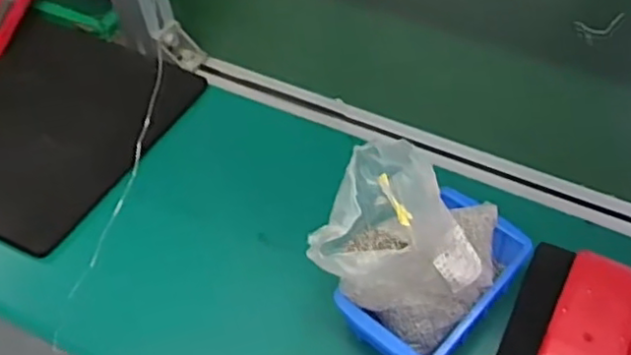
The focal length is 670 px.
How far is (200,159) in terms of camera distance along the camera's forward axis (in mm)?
714

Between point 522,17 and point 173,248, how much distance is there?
2.107 ft

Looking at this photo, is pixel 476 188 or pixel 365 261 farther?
pixel 476 188

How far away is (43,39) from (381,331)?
21.31 inches

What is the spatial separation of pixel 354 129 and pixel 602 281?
0.290 metres

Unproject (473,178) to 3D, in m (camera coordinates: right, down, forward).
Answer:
(0.156, 0.001, 0.646)

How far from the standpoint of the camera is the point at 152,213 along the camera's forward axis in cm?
68.9

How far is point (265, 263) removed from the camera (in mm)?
641

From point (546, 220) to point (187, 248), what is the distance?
0.346 m

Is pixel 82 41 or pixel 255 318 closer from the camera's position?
pixel 255 318

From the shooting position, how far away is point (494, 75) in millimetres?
973

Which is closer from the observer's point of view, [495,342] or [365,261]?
[365,261]

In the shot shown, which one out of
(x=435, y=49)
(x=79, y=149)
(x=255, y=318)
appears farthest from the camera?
(x=435, y=49)

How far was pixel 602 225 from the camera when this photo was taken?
1.956ft

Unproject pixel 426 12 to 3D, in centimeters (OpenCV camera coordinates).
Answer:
(17.8, -26.4, 105.5)

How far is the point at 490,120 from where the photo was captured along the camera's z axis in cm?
98.6

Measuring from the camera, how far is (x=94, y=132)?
0.706 m

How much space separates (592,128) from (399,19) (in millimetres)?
389

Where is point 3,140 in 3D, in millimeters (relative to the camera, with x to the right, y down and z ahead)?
(-310, -37, 716)

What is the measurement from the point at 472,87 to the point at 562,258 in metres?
0.508

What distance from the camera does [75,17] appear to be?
0.814 meters

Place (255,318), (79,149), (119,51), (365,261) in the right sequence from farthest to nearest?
(119,51) → (79,149) → (255,318) → (365,261)

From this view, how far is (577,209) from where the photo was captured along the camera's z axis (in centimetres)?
61.0
